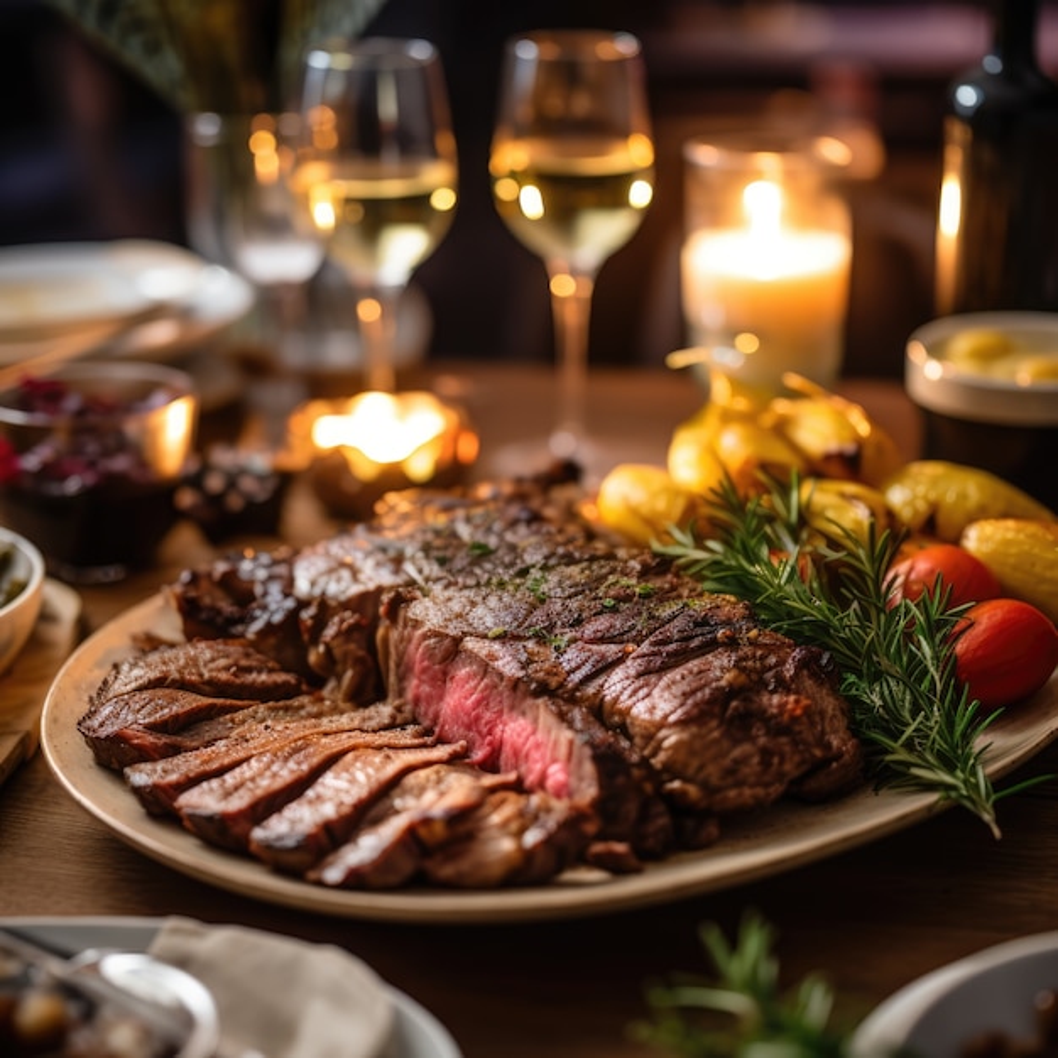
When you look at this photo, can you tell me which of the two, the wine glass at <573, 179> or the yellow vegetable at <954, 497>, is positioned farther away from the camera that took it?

the wine glass

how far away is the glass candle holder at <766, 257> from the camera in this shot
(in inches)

44.8 in

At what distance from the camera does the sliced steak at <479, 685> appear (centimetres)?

77.1 cm

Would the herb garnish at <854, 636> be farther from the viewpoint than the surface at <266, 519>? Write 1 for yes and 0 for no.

0

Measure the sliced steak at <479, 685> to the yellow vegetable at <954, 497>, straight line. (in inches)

9.0 in

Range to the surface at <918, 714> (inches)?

30.6 in

